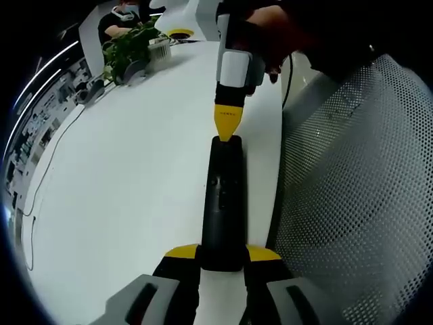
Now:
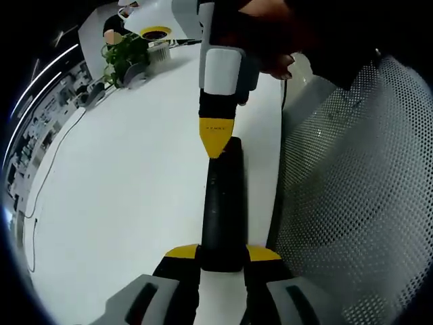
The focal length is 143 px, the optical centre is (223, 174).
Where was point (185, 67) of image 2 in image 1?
[185, 65]
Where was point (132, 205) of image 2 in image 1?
[131, 204]
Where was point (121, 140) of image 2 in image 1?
[120, 138]
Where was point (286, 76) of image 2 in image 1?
moved
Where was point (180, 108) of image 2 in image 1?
[180, 106]
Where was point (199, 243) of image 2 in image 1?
[200, 243]
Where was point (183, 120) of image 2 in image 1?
[182, 118]
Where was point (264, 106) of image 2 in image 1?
[264, 105]
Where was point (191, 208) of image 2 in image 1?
[191, 208]
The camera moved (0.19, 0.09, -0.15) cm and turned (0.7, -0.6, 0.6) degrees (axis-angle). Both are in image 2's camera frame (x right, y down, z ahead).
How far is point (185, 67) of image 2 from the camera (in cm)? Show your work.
Same point in image 1: (185, 65)
Lens distortion: too large to triangulate
Estimated depth: about 40.5 cm
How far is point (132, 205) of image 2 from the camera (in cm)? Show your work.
Same point in image 1: (131, 204)
Lens distortion: too large to triangulate
Estimated depth: about 14.8 cm
